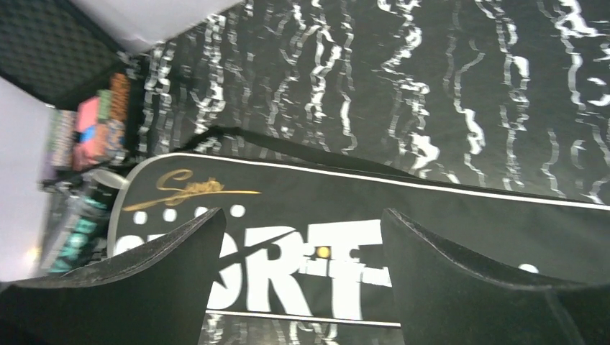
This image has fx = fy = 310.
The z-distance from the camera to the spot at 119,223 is 53 cm.
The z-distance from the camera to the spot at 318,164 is 41 cm.
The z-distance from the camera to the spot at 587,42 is 30 cm.
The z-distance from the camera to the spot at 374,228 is 33 cm.
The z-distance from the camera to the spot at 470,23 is 36 cm.
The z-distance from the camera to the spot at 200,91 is 56 cm.
